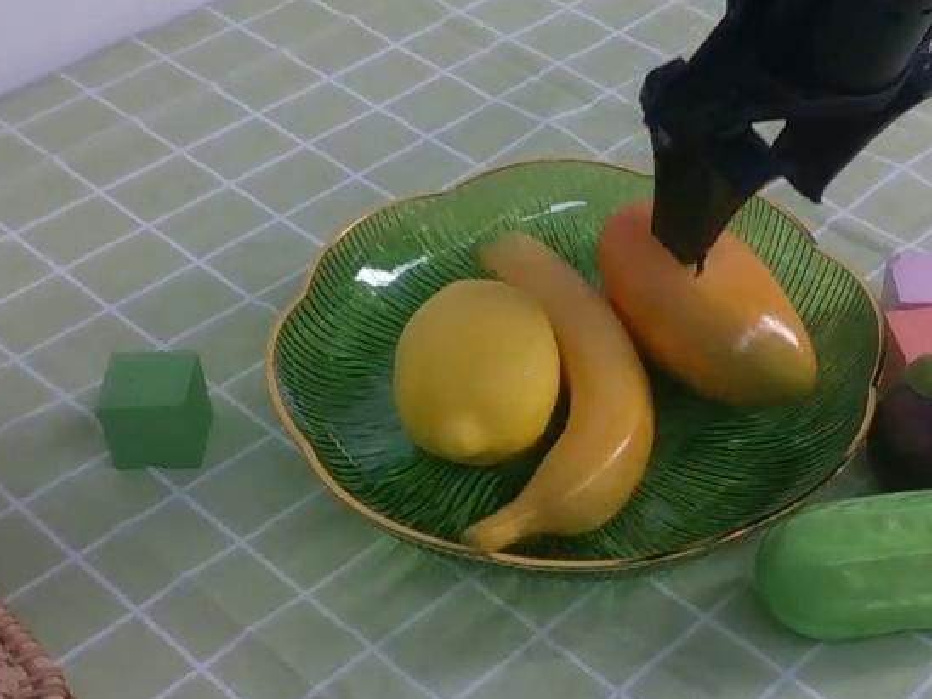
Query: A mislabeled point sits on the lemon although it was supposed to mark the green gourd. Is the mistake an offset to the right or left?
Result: Left
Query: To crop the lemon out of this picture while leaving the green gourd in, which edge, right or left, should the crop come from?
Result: Left
